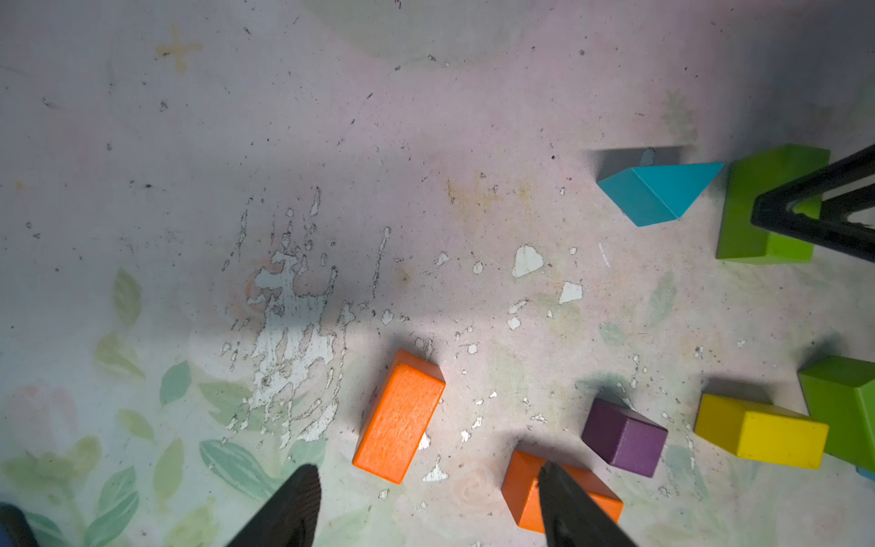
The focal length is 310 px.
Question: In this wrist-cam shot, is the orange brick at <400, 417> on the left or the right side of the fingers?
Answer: Left

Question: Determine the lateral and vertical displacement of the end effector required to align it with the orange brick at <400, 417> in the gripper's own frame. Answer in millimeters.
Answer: Left by 16 mm, down by 44 mm

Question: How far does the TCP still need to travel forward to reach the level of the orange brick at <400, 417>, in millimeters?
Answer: 53 mm

